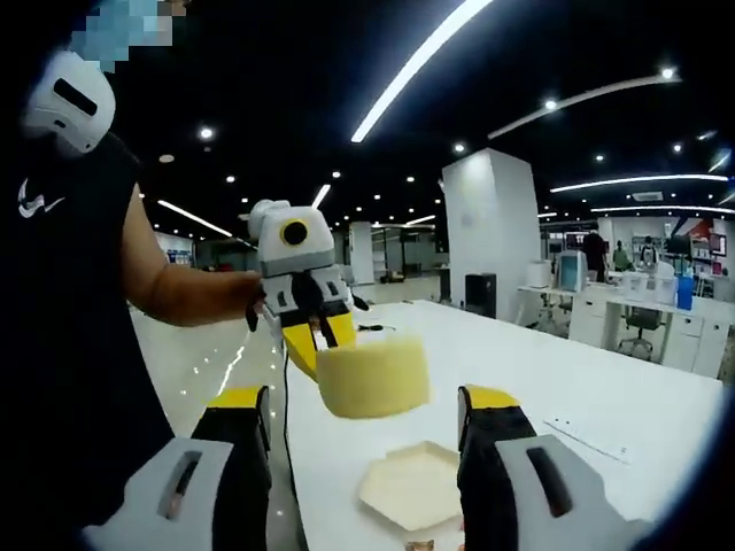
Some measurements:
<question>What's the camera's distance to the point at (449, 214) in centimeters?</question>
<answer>342 centimeters</answer>
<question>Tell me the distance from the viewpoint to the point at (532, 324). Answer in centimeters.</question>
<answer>267 centimeters</answer>
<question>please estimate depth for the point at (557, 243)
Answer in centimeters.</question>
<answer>418 centimeters</answer>
